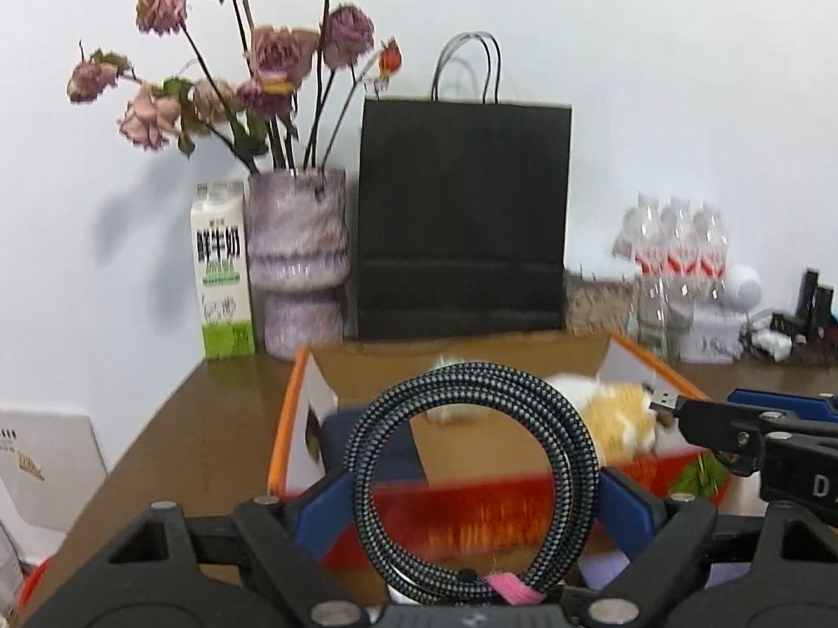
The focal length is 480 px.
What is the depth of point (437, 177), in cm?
53.2
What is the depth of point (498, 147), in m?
0.524
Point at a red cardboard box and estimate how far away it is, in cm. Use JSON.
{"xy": [481, 521], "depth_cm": 27.4}
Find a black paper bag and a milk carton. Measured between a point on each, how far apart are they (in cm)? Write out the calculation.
Black paper bag: at (465, 219), depth ~ 55.3 cm
Milk carton: at (222, 270), depth ~ 54.2 cm
Difference across the image ~ 31.9 cm
Depth difference = 55.3 - 54.2 = 1.1 cm
Straight-line distance = sqrt(difference across the image**2 + depth difference**2) = sqrt(31.9**2 + 1.1**2) = 31.9 cm
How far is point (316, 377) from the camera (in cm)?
42.8
